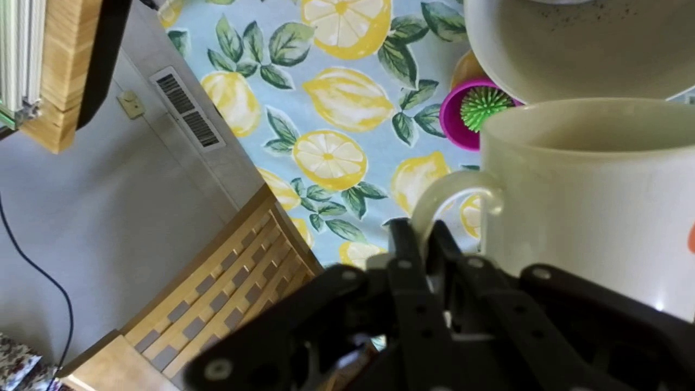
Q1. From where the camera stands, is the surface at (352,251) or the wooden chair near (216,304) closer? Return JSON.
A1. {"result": "surface at (352,251)"}

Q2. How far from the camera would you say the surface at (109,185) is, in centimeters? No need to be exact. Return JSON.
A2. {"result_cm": 129}

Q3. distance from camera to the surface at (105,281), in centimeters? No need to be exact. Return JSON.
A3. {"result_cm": 124}

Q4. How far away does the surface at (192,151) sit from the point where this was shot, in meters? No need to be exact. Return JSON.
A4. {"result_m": 1.56}

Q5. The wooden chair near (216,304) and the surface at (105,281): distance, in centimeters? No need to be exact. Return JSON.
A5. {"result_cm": 65}

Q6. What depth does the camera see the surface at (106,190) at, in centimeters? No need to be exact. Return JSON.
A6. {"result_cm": 127}

